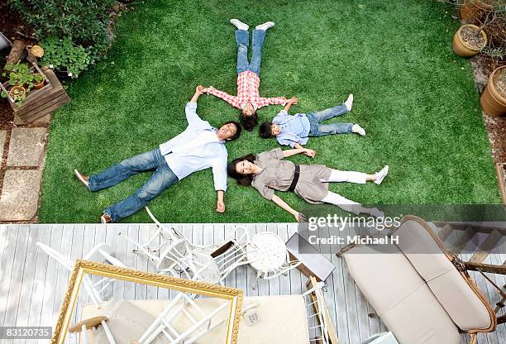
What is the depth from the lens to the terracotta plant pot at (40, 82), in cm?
453.1
